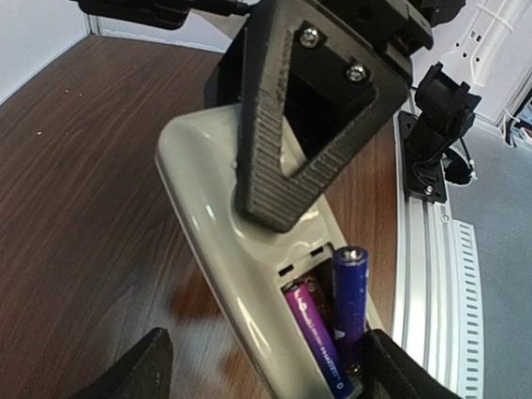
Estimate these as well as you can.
Determine the displacement, expressed in the gripper frame, that brings the fingertips to the battery at (302,305). [metres]
0.010 m to the right, then 0.019 m up, then 0.001 m forward.
